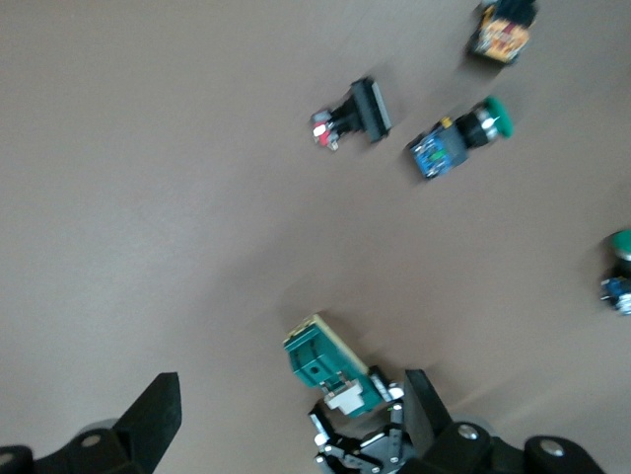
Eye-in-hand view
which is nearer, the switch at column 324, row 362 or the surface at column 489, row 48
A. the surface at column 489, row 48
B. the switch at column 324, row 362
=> A.
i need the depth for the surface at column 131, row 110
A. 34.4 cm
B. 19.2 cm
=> A.
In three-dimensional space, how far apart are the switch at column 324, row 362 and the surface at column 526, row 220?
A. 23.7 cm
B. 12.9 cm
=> A.
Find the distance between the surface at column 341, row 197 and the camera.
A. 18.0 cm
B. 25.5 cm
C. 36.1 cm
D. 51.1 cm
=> C.
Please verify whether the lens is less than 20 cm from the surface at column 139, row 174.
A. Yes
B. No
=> B.
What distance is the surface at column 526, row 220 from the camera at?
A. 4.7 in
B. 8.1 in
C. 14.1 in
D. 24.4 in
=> C.
